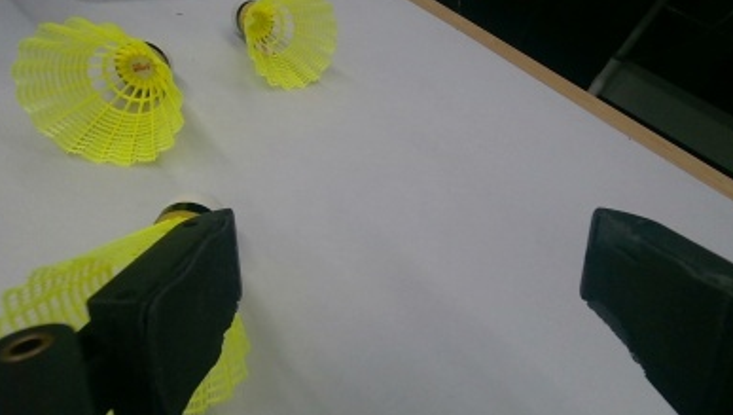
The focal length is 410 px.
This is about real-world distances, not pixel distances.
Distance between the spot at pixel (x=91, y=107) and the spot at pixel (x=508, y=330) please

~23.0 cm

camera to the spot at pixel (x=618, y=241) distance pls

Approximately 8.4 cm.

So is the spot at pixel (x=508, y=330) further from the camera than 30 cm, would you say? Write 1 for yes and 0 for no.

0

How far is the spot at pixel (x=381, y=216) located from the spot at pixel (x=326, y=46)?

Roughly 13.6 cm in a straight line.

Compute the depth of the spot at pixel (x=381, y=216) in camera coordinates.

Maybe 22.0 cm.

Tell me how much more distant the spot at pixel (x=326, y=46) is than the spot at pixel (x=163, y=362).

The gap is 21.9 cm.

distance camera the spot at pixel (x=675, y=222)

I'd estimate 28.8 cm.

